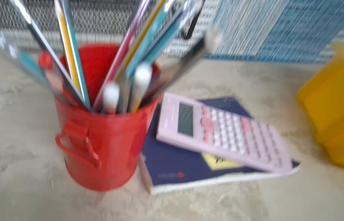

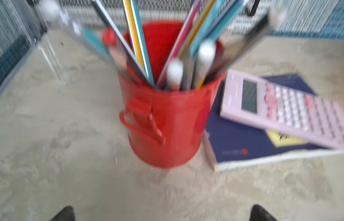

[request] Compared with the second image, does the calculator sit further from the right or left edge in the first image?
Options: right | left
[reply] right
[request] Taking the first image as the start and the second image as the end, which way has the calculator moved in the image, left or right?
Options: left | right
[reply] right
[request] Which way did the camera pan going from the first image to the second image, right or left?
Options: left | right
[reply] left
